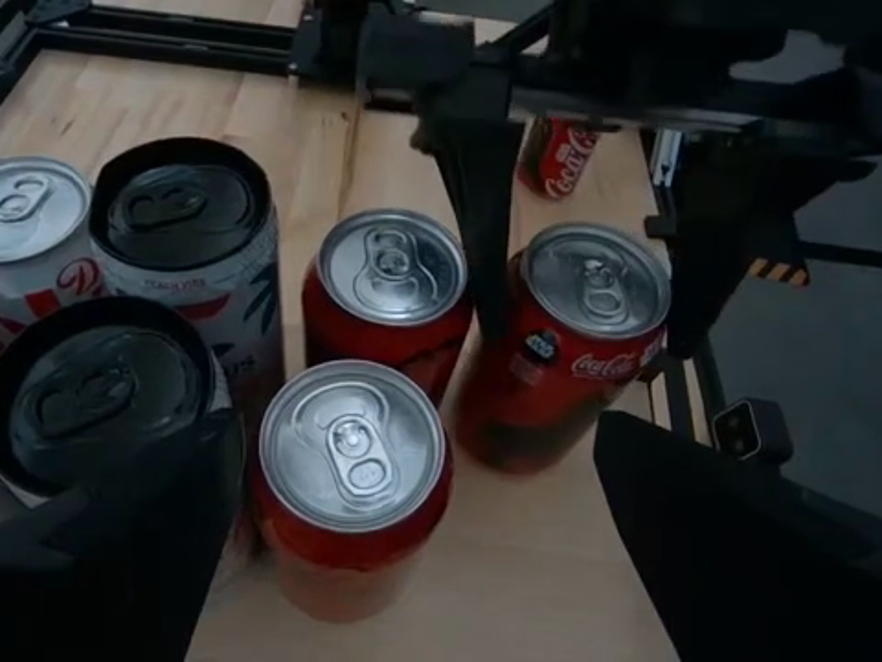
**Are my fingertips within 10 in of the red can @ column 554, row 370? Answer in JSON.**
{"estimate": true}

